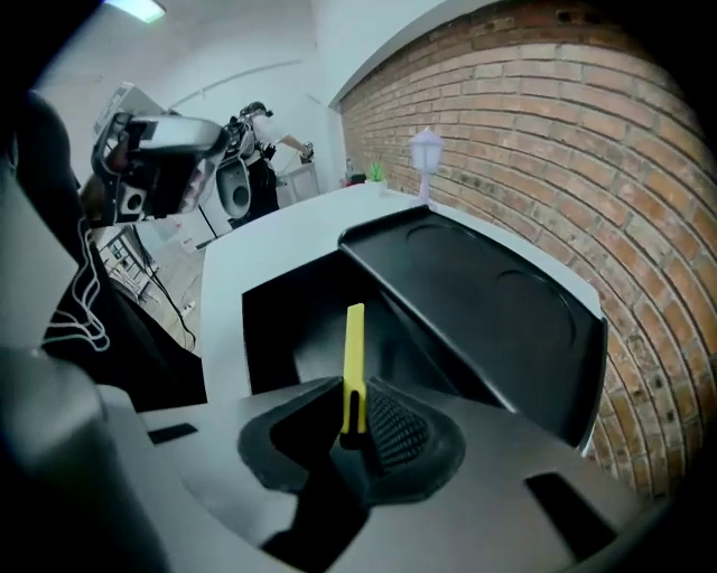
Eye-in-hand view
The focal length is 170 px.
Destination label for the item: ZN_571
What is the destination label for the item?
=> ZN_571
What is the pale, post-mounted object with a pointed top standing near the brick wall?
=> A miniature street lamp
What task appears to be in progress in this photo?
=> The gripper appears to be moving a slim yellow object into or out of an open black box.
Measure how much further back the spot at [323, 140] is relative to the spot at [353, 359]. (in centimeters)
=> ~154 centimeters
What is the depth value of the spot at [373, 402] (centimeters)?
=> ~9 centimeters
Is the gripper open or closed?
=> Closed on an object
